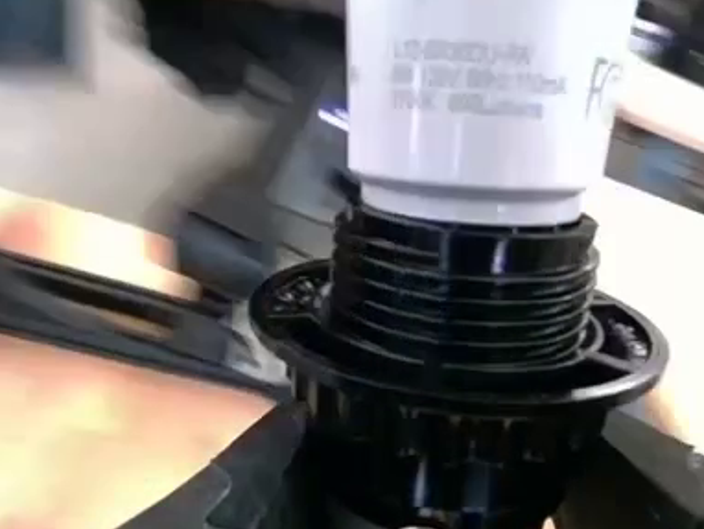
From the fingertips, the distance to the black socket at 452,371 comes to 37 millimeters.
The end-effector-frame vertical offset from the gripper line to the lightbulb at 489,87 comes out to 55 millimeters up.
